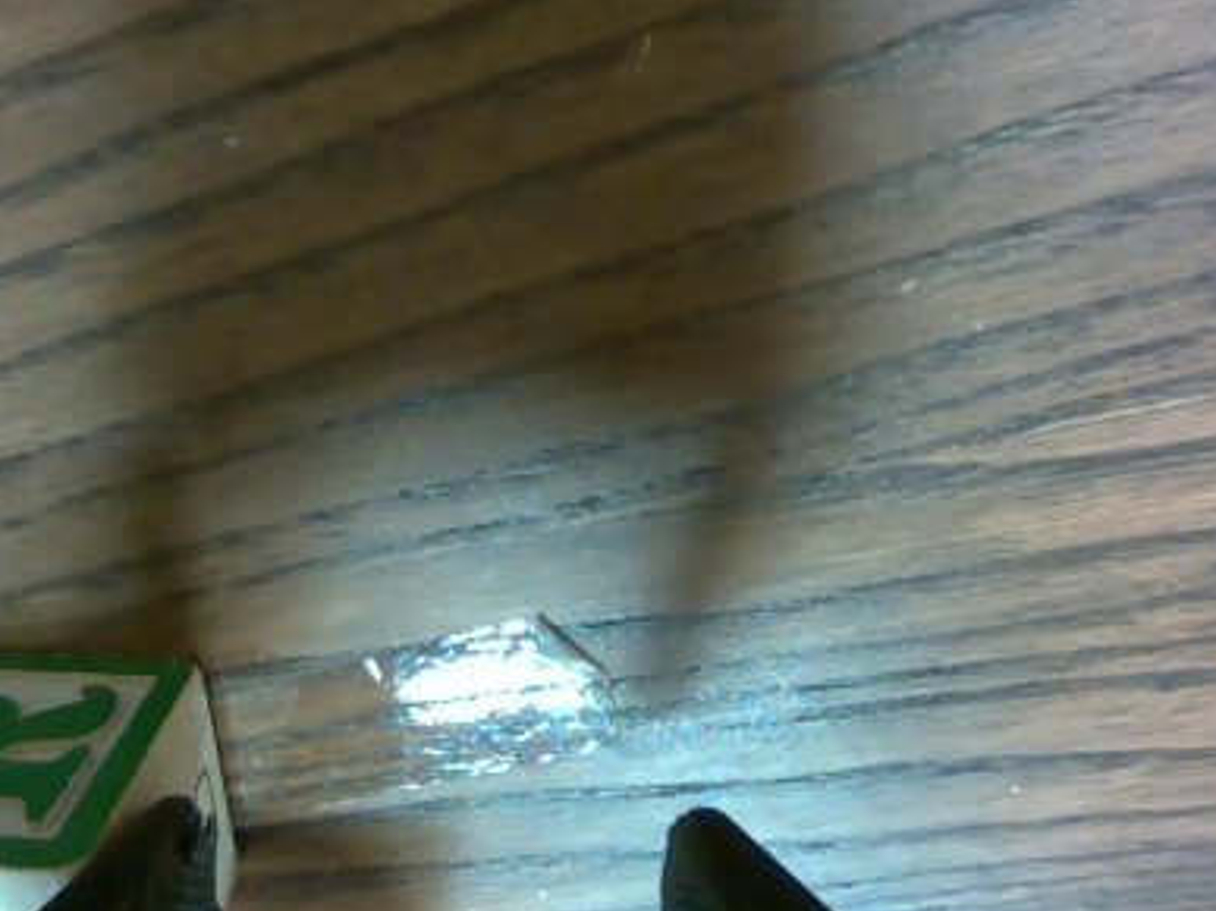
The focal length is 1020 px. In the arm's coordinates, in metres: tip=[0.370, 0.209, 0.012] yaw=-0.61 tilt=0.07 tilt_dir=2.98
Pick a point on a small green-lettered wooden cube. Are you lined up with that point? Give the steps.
Small green-lettered wooden cube: at (23, 749)
Going straight down, the gripper lands at: (474, 735)
Offset right in the image ≈ -0.042 m
Offset up in the image ≈ 0.007 m
Image right, in the arm's axes = (cos(yaw), sin(yaw)) = (cos(-0.61), sin(-0.61)) = (0.820, -0.573)
Image up, in the arm's axes = (-sin(yaw), cos(yaw)) = (0.573, 0.820)
Move = offset right · image right + offset up · image up = -0.042 · (0.820, -0.573) + 0.007 · (0.573, 0.820) = (-0.030, 0.030) m
Goal = tip + move = (0.370, 0.209) + (-0.030, 0.030) = (0.340, 0.239) m
Distance to move = √((-0.030)² + 0.030²) = 0.042 m
Lined up (within 0.02 m)? 0.042 ≥ 0.02, so no
